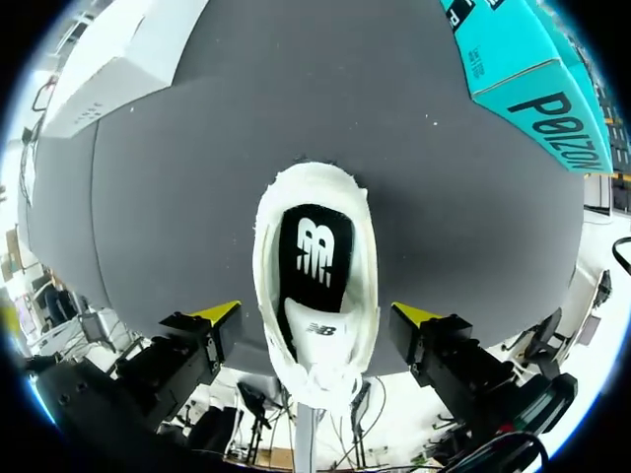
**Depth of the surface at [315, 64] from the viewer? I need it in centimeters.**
16.9 cm

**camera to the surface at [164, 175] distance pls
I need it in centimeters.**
19.4 cm

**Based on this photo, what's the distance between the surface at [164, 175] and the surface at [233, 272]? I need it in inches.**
5.7 in

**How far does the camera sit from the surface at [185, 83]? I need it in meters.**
0.169 m

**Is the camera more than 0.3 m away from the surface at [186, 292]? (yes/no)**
no

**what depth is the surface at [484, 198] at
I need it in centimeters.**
19.9 cm

